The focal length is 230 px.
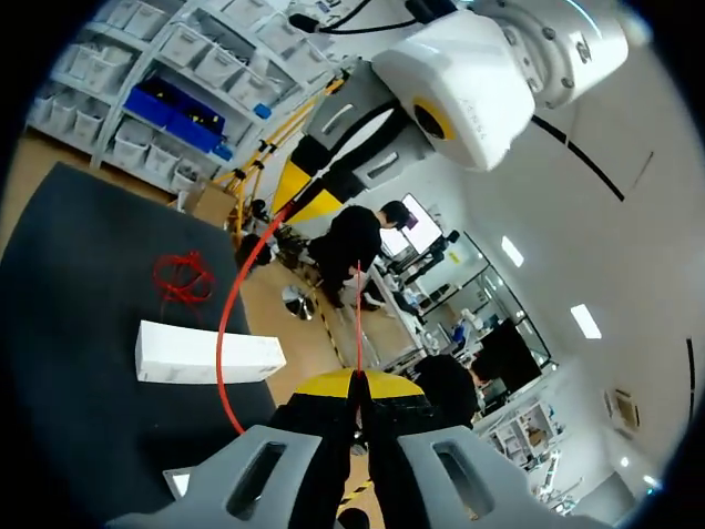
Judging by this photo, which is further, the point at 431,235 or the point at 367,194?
the point at 367,194

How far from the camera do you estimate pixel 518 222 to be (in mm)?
2838

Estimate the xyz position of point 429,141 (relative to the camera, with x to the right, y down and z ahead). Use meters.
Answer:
(0.052, -0.085, 0.138)

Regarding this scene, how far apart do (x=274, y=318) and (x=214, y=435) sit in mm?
1524

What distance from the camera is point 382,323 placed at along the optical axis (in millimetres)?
3633

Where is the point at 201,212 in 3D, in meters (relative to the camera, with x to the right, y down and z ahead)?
(-0.966, -0.335, 1.240)

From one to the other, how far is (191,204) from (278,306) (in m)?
1.093

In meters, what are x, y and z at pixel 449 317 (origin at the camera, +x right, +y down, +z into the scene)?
(2.484, 1.362, 5.532)

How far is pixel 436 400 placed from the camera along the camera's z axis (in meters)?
1.117

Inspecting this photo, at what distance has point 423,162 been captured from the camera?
10.494 ft

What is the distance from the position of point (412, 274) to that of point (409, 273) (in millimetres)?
65

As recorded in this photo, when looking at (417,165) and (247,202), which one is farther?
(417,165)

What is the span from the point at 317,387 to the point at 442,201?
472.7 cm

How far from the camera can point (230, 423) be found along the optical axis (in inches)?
12.61

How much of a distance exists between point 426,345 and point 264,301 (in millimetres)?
1343

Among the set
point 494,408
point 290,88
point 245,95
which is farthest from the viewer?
point 494,408

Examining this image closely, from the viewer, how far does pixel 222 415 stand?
0.320 m

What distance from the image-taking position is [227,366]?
313 mm

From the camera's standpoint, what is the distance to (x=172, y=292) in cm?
40.0

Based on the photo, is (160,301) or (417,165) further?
(417,165)

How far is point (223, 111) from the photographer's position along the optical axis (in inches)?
58.15

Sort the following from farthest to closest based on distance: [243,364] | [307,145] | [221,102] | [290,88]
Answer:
[290,88]
[221,102]
[243,364]
[307,145]
